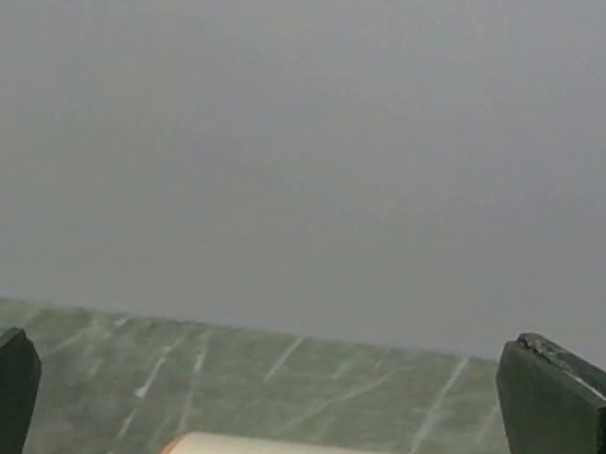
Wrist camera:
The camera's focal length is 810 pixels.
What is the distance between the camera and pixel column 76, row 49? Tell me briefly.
The distance between the lens and pixel column 76, row 49 is 24.7 in.
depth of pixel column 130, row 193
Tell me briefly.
In this image, the depth of pixel column 130, row 193 is roughly 27.8 in.
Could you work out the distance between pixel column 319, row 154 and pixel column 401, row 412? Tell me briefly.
Pixel column 319, row 154 and pixel column 401, row 412 sit about 8.8 in from each other.
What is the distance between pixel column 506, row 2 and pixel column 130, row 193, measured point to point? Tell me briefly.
From pixel column 506, row 2 to pixel column 130, row 193 it is 14.1 in.
